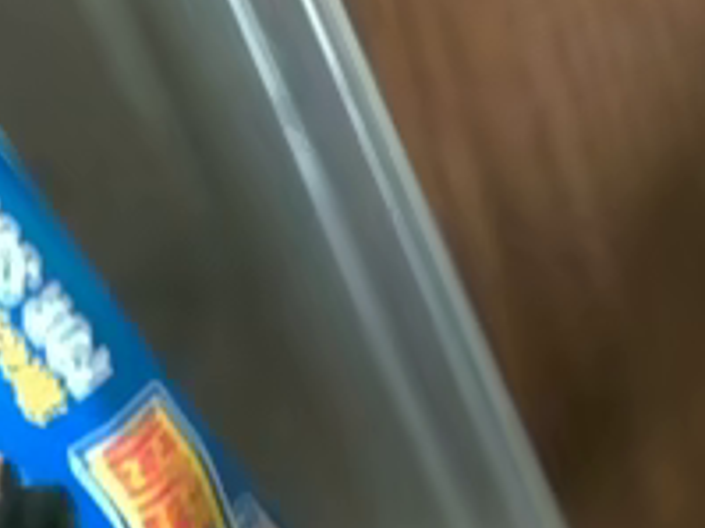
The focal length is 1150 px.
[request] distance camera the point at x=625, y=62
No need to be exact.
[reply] 28 centimeters
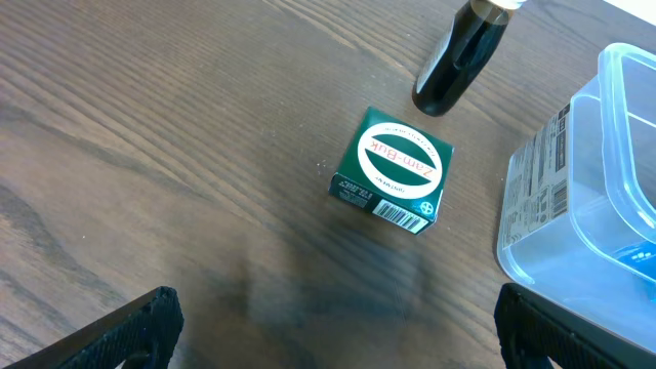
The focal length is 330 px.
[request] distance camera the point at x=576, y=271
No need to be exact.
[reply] 17 centimeters
